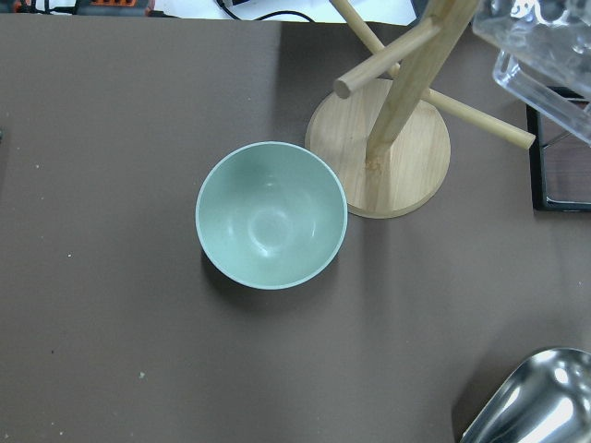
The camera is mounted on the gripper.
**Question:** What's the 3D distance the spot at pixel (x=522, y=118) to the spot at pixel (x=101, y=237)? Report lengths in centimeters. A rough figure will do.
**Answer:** 46 centimeters

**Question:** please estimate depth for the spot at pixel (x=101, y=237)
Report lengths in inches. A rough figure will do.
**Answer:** 17 inches

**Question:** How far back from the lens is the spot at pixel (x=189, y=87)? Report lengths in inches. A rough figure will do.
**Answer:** 18 inches

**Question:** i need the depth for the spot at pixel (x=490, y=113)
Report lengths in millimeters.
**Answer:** 466 millimeters

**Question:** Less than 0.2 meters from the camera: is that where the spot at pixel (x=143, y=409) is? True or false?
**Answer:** False

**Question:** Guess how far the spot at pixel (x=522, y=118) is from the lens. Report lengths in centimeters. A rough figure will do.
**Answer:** 47 centimeters

